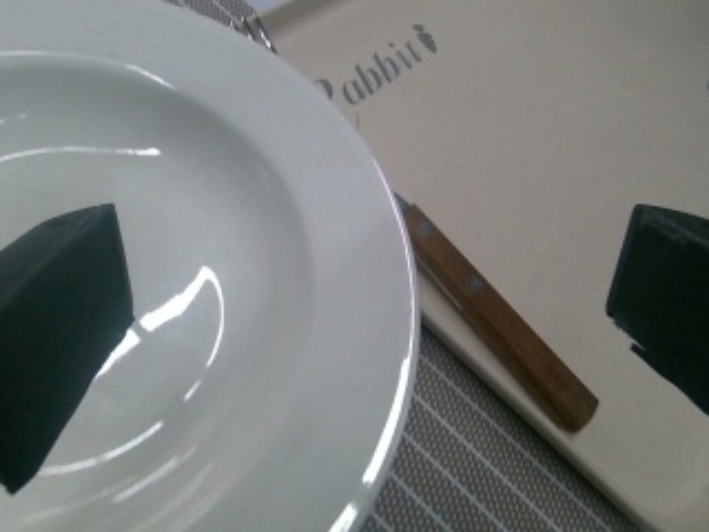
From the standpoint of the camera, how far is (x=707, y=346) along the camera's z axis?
0.229 feet

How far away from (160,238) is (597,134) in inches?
8.42

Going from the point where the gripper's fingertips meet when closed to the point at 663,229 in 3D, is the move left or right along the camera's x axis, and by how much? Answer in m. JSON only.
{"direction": "right", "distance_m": 0.046}

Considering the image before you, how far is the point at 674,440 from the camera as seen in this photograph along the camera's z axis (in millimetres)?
183

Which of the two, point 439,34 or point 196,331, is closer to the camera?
point 196,331

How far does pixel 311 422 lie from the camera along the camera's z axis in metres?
0.127

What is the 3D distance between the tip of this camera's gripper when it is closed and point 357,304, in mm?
39

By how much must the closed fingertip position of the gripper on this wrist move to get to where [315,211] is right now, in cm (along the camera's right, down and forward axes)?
(-1.4, -1.3, 4.8)

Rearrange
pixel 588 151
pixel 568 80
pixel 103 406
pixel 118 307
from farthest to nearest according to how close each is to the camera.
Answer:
pixel 568 80 → pixel 588 151 → pixel 103 406 → pixel 118 307

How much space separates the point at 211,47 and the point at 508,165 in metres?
0.135

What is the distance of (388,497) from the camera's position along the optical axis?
5.90 inches

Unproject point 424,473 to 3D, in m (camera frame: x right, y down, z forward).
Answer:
(0.022, 0.067, 0.156)

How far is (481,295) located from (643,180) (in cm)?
12.7

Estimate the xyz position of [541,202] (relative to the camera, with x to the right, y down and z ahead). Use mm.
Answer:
(83, -28, 215)

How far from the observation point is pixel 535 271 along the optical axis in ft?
0.652

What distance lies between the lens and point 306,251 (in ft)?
0.498

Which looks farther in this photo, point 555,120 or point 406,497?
point 555,120

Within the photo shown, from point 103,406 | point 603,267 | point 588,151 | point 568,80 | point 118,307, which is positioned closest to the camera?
point 118,307

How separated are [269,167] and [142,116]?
51mm

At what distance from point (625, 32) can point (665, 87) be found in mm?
44

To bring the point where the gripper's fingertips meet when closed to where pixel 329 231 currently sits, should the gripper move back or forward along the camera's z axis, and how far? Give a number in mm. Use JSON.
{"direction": "forward", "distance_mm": 45}

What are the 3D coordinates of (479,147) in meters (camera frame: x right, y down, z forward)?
(0.057, -0.054, 0.222)

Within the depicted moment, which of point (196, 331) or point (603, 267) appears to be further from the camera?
point (603, 267)

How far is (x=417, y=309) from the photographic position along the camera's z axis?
143 millimetres

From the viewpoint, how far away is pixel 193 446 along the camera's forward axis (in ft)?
0.437

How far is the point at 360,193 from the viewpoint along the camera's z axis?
0.520 feet

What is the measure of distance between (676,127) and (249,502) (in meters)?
0.283
